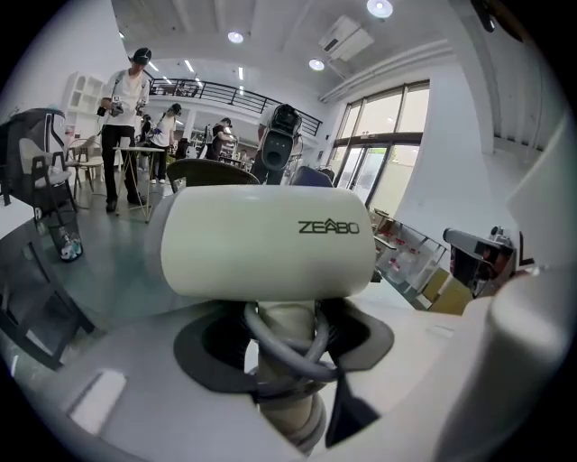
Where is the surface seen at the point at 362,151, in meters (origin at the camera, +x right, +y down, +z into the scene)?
(2.333, -2.335, 3.458)

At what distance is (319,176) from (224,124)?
10.030 feet

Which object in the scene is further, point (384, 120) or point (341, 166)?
point (341, 166)

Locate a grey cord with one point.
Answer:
(287, 347)

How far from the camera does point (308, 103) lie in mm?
4915

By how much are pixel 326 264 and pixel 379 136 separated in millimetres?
4604

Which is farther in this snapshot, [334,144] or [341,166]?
[334,144]

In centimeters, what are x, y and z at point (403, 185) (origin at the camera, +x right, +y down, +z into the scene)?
(258.5, -94.3, 235.8)

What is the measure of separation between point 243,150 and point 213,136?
9.867ft

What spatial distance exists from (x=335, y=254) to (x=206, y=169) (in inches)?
25.48

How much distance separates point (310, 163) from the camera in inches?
229.32

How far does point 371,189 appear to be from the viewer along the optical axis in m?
3.088

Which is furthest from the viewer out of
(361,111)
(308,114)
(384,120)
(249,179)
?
(308,114)

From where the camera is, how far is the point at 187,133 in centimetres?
399.1

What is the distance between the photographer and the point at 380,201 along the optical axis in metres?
2.854

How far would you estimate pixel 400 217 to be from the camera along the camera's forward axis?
2.142 metres

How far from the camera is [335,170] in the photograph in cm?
458.6

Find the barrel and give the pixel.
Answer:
(266,239)

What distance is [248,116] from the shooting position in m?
4.470
